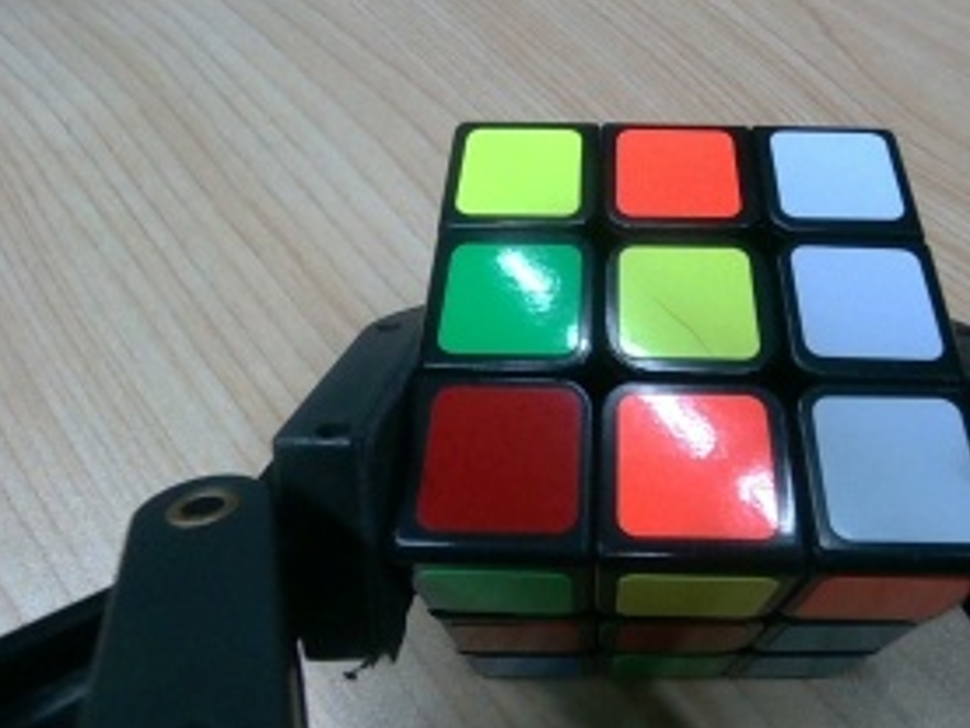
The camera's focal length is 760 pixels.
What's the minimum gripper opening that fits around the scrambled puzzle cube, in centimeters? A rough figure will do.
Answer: Around 5 centimetres
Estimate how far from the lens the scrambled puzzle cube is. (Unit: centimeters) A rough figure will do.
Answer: Around 6 centimetres
